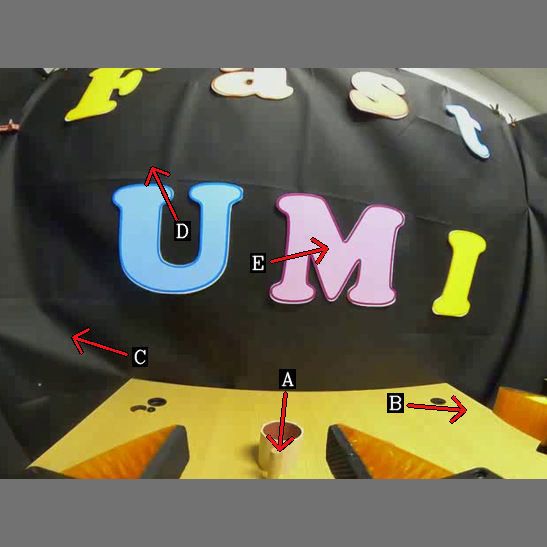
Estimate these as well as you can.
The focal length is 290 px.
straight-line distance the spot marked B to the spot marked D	1146 mm
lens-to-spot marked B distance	584 mm
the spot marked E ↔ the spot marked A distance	531 mm
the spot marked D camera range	648 mm
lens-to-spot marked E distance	707 mm
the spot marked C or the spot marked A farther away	the spot marked C
